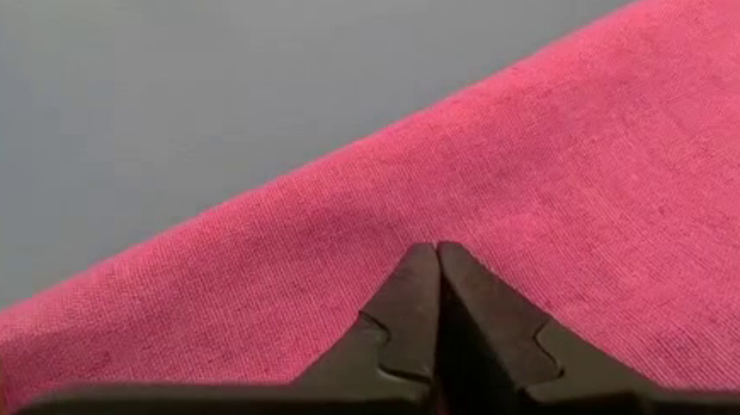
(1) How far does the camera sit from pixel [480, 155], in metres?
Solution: 0.137 m
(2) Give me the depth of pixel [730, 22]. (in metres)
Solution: 0.148 m
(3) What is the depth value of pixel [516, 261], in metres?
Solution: 0.125 m
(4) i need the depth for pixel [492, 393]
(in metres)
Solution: 0.070 m
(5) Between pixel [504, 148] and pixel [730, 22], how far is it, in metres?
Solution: 0.078 m
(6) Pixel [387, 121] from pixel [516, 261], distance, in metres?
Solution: 0.049 m
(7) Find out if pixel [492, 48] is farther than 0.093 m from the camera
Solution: Yes
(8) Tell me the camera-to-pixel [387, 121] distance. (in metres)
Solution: 0.145 m
